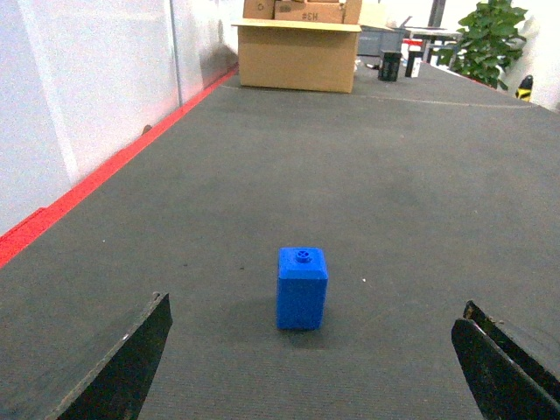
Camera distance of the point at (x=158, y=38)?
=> approx. 96.2cm
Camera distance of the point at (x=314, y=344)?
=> approx. 33.9cm
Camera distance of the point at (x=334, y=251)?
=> approx. 47.3cm
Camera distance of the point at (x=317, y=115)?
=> approx. 110.3cm
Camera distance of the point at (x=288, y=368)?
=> approx. 31.6cm
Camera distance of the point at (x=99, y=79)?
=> approx. 70.1cm
